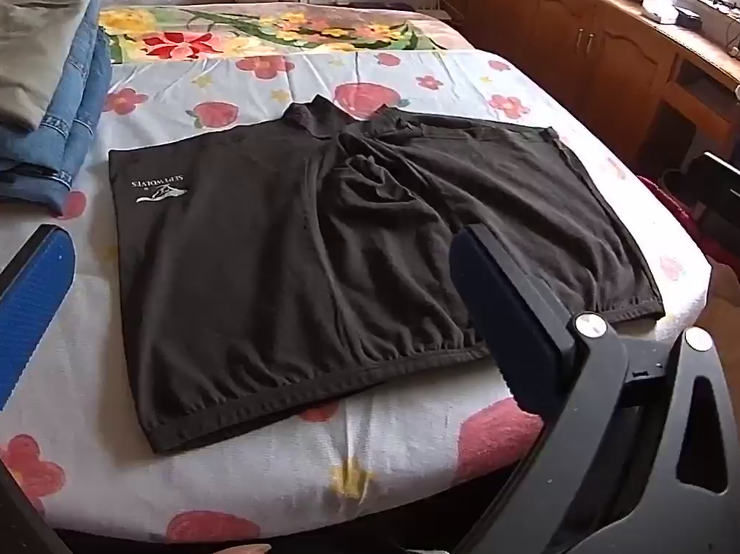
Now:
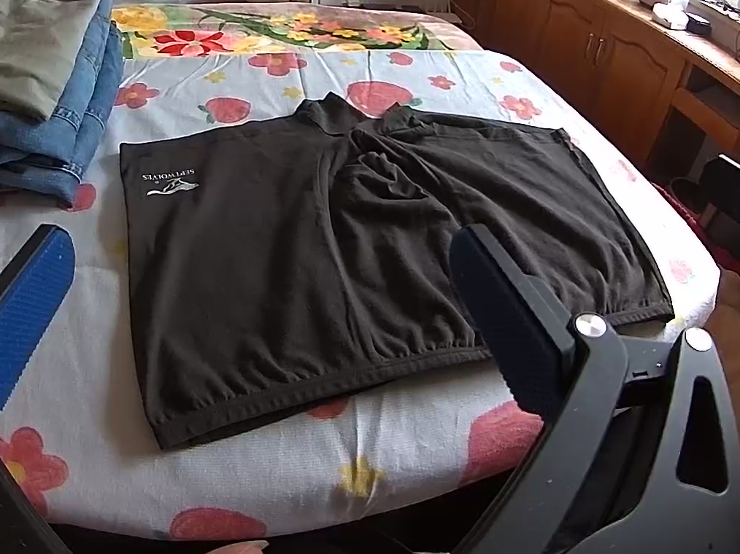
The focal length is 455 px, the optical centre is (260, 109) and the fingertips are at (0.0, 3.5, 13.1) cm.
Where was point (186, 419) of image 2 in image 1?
[178, 423]
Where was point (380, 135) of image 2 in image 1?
[368, 137]
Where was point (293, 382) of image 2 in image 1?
[283, 386]
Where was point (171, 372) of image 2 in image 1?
[162, 377]
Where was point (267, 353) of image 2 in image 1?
[257, 358]
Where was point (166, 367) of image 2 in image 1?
[158, 372]
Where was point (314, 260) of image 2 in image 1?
[302, 264]
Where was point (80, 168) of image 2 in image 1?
[70, 176]
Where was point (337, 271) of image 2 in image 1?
[325, 275]
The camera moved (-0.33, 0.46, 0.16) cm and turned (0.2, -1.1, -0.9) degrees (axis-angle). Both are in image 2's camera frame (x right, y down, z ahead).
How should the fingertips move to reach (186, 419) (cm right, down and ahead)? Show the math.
Same point in image 1: (178, 423)
Lens distortion: too large to triangulate
Depth ≈ 17.3 cm
Right of the camera ≈ -3.4 cm
Down from the camera ≈ 14.4 cm
From the fingertips = (right, down, depth) − fingertips = (-3.4, 14.4, 17.3) − (0.0, 3.5, 13.1) = (-3.4, 10.9, 4.2) cm
Between the fingers? no
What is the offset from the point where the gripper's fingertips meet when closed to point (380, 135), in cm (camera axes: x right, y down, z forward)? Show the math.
Same point in image 1: (368, 137)
Lens distortion: small
With the camera's turn undone = (368, 137) rotated by (-0.2, 1.1, 0.9) degrees = (377, 141)
Disparity in y = 141 − 135 = 6 px, too small to triangulate
Depth ≈ 36.8 cm
Right of the camera ≈ 10.0 cm
Down from the camera ≈ 2.1 cm
From the fingertips = (right, down, depth) − fingertips = (10.0, 2.1, 36.8) − (0.0, 3.5, 13.1) = (10.0, -1.4, 23.7) cm
Between the fingers? no
